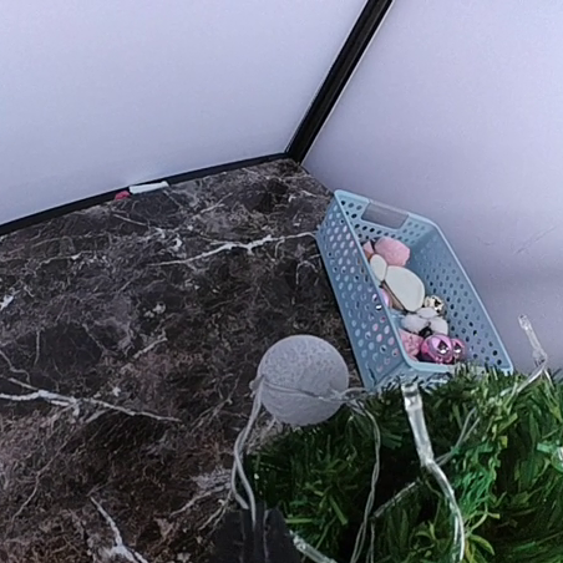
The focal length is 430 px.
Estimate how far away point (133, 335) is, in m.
0.41
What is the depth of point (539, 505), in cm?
11.8
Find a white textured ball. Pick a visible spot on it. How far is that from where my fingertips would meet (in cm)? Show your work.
Where the fingertips would meet: at (255, 527), depth ≈ 9.2 cm
White textured ball: at (303, 373), depth ≈ 21.9 cm
Forward = object depth − fingertip depth = 21.9 − 9.2 = 12.7 cm
Right of the fingertips ≈ 2.8 cm
Down from the fingertips ≈ -1.6 cm
Straight-line distance = √(forward² + right² + down²) = √(12.7² + 2.8² + (-1.6)²) = 13.1 cm
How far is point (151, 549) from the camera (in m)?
0.28
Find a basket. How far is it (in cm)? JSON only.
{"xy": [378, 326], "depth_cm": 46.1}
